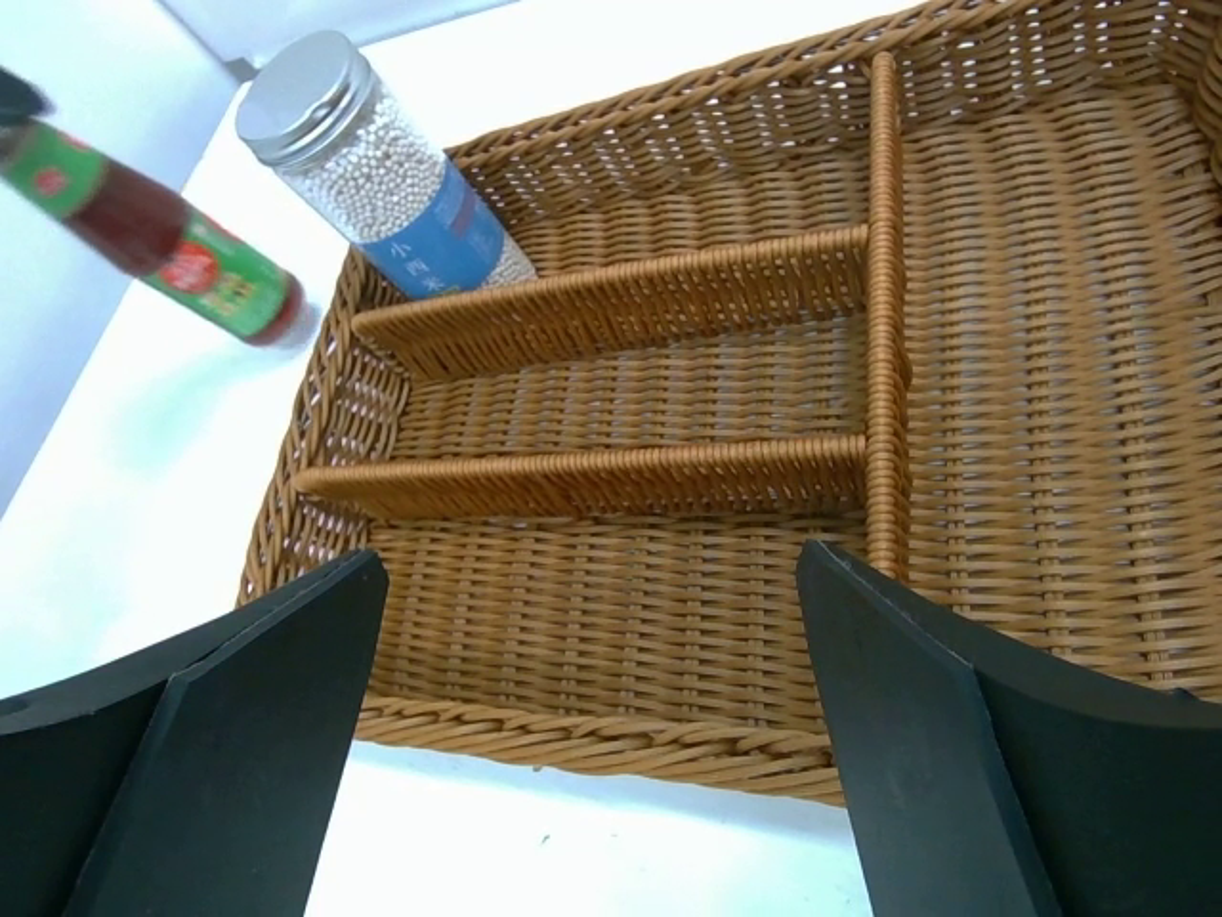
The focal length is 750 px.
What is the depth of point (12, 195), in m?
0.620
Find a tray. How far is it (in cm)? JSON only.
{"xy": [596, 644], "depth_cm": 30.4}
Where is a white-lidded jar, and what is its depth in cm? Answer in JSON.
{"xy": [319, 119], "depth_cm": 27.6}
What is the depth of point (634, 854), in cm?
27.1
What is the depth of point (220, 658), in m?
0.090
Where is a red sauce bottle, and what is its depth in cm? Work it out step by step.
Pixel: (155, 237)
Edge pixels: (124, 272), (170, 192)
Apparent size = sqrt((170 - 124)^2 + (272 - 192)^2) = 92 px
Physical size: about 5.0 cm
Depth = focal length * physical size / apparent size = 750 * 5.0 / 92 = 40.8 cm
